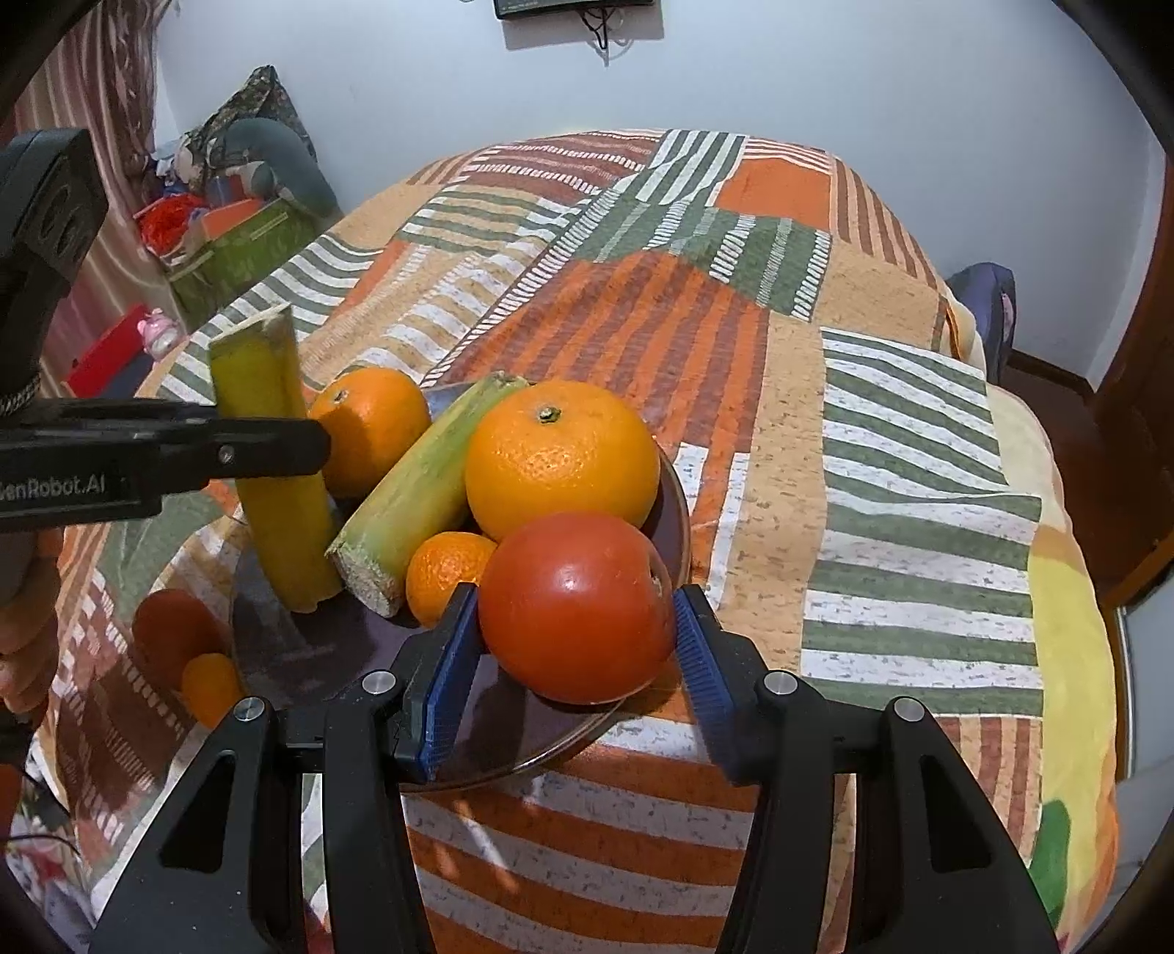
A grasp on the red tomato at (577, 591) requires a jaw opening of about 0.045 m.
